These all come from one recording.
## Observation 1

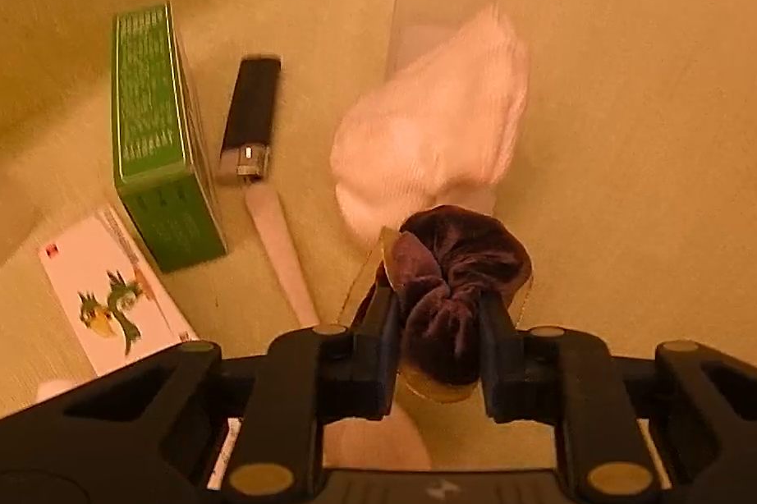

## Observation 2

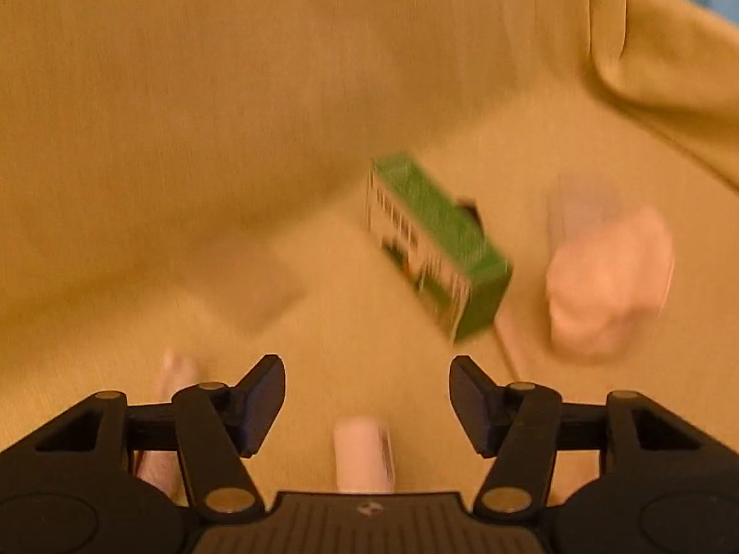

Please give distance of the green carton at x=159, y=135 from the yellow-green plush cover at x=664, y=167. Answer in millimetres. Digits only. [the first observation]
226
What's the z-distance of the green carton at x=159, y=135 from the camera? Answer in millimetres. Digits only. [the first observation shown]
211
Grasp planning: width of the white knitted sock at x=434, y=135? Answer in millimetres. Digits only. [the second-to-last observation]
87
